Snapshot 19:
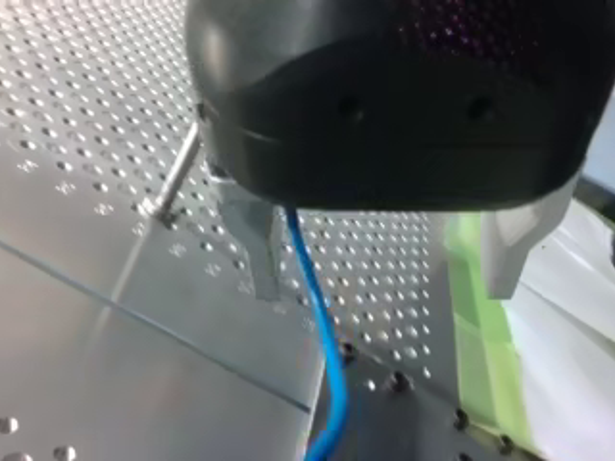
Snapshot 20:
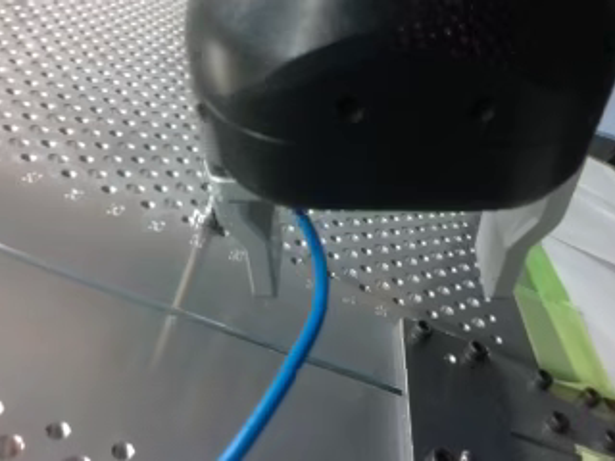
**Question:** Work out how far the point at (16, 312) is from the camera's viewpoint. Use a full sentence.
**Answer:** The estimated depth of the point at (16, 312) from the camera is 21.1 cm.

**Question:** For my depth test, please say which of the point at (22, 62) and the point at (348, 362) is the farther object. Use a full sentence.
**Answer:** Of the point at (22, 62) and the point at (348, 362), the one sitting further away is the point at (22, 62).

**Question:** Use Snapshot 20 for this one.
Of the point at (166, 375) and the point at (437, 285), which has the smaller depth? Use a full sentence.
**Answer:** Out of the point at (166, 375) and the point at (437, 285), closest to the camera is the point at (166, 375).

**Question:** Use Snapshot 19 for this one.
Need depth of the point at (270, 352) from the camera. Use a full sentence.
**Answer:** Along the camera's viewing axis, the point at (270, 352) is 27.3 cm out.

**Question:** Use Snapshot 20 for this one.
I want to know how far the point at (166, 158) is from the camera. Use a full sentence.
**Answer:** Measured from the camera, the point at (166, 158) is 34.6 cm away.

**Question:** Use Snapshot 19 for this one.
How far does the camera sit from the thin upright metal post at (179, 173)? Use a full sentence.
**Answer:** From where the picture was taken, the thin upright metal post at (179, 173) is about 30.4 cm away.

